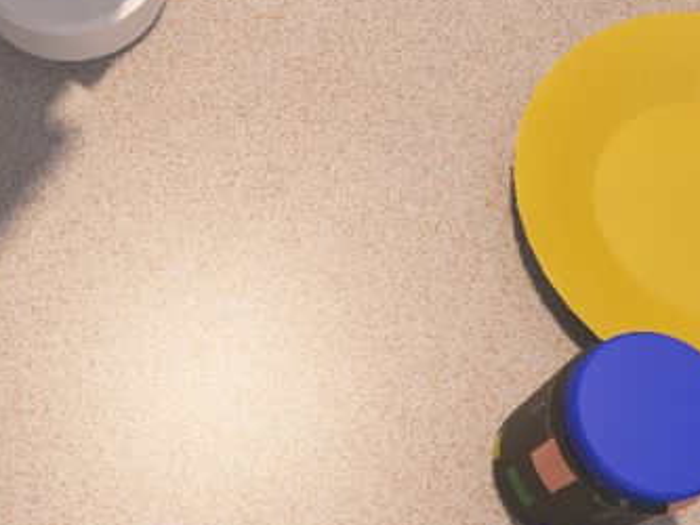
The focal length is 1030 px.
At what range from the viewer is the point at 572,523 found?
45.9cm

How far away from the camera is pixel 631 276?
55.5cm

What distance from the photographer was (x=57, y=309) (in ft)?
1.705

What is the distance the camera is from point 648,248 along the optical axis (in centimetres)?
56.2

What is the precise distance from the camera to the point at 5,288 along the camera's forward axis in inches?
20.49

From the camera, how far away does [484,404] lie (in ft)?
1.728

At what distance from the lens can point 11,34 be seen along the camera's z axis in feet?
1.824

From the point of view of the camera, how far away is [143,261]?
0.534 metres

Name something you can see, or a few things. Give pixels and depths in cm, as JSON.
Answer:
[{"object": "jar", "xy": [616, 437], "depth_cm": 39.7}]
